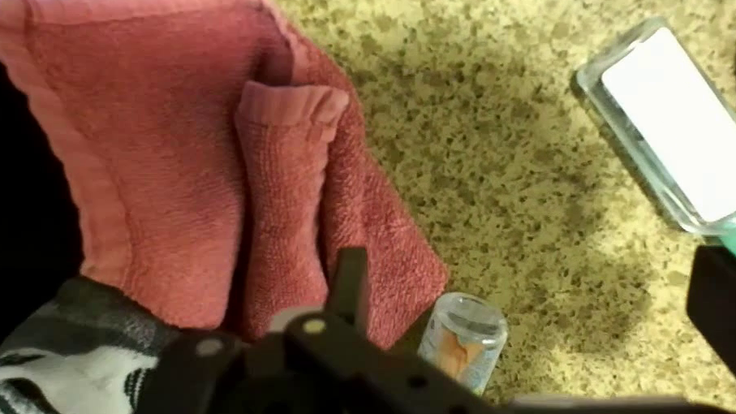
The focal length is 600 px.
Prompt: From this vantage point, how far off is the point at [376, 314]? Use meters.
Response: 0.262 m.

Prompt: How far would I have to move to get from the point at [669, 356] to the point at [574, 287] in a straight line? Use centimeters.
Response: 5.8 cm.

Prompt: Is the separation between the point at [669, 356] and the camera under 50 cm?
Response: Yes.

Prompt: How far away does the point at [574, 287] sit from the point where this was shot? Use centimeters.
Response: 26.8 cm.

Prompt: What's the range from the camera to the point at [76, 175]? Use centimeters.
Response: 17.5 cm.

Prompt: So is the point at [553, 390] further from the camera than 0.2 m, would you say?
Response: Yes.

